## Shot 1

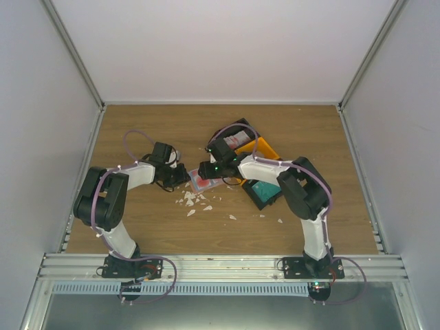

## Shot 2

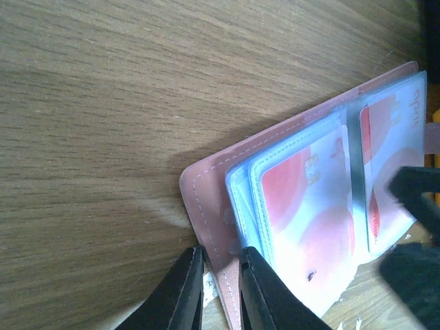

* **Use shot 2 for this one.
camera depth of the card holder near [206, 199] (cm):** 9.2
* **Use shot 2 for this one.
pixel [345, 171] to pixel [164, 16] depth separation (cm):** 4.6
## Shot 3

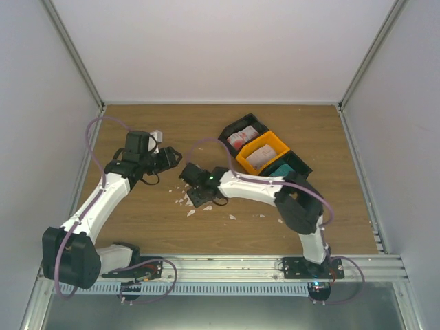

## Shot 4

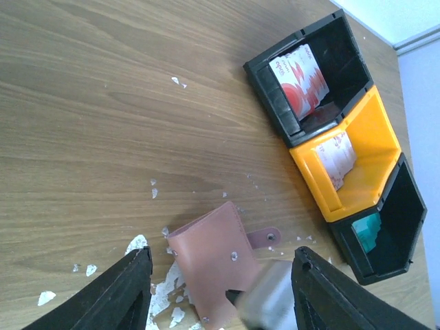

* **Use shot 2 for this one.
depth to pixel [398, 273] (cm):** 8.1
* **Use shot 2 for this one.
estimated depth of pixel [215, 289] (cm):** 10.6
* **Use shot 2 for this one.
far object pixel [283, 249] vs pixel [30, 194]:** pixel [283, 249]
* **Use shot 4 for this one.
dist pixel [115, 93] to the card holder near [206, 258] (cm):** 17.9
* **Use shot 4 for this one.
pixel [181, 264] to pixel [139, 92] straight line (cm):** 17.1
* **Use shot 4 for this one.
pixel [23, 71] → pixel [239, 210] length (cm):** 24.4
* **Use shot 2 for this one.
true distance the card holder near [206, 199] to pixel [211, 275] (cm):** 3.3
